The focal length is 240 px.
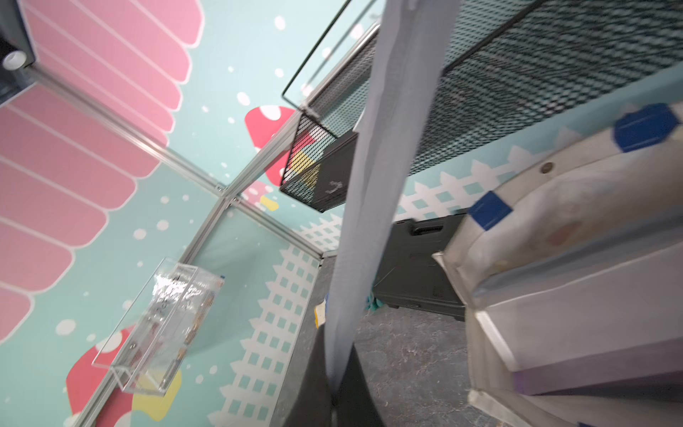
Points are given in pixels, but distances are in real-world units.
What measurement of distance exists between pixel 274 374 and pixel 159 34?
2.988 ft

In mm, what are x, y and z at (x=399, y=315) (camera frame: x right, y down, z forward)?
(149, 236, 564)

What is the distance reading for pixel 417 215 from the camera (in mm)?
612

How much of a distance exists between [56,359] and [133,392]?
21.3 centimetres

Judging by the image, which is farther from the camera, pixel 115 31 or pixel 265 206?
pixel 265 206

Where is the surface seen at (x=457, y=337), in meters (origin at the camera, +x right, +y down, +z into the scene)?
(0.228, 0.227, 0.448)

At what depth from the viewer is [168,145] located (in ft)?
2.40

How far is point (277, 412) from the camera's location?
697mm

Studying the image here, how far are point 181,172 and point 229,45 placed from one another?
19.22 inches

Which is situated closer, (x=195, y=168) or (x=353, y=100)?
(x=353, y=100)

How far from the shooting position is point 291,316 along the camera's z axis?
0.90 metres

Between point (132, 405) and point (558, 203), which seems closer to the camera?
point (558, 203)

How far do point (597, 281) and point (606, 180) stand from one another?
13.2 centimetres

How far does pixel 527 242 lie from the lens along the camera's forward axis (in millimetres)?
296

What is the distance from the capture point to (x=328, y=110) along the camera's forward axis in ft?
1.31

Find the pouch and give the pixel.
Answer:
(381, 148)

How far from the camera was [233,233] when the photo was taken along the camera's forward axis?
82.6cm

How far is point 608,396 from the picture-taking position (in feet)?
0.59

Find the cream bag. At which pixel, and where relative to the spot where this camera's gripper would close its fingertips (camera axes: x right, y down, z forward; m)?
[554,281], offset (0.183, 0.008, 0.106)
